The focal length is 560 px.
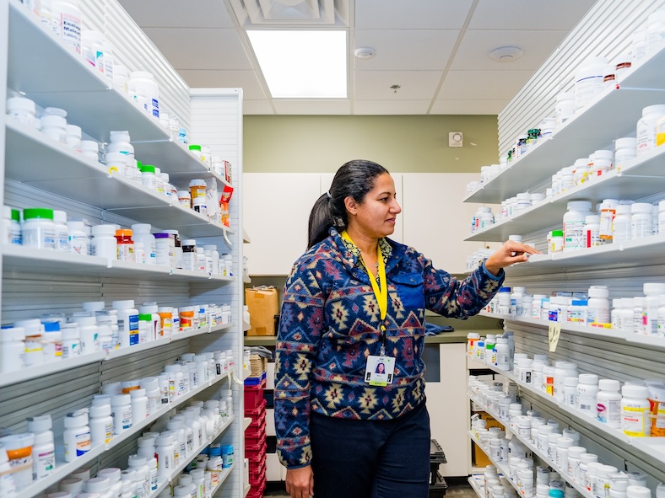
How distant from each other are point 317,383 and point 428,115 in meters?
4.50

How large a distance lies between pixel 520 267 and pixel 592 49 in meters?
1.32

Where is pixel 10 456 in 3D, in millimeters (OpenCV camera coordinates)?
(-815, 528, 1498)

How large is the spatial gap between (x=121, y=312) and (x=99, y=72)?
85 cm

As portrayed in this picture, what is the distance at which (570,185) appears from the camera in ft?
7.47

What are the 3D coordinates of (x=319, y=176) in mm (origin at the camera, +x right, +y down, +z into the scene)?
(-124, -718, 5614)

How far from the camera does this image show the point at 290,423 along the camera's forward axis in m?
2.00

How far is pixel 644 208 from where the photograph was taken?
172cm

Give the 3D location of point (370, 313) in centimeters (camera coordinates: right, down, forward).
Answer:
(14, 24, 207)

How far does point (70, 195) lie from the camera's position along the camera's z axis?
2.40m

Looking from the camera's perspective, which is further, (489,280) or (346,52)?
(346,52)

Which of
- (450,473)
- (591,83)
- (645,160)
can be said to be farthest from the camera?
(450,473)

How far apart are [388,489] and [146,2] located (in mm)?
3260

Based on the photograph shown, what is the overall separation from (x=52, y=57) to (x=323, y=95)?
3.89 metres

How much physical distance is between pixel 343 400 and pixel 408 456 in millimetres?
324

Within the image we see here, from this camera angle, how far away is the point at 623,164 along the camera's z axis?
1743mm

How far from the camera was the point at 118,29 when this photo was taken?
2.84m

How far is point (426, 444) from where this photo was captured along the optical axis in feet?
6.89

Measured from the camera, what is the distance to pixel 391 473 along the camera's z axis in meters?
2.02

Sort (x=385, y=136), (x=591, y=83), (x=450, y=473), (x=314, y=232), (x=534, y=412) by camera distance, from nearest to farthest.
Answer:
(x=591, y=83) < (x=314, y=232) < (x=534, y=412) < (x=450, y=473) < (x=385, y=136)

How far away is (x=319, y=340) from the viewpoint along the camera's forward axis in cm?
209

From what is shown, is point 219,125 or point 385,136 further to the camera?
point 385,136

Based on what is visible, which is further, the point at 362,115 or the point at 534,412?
the point at 362,115
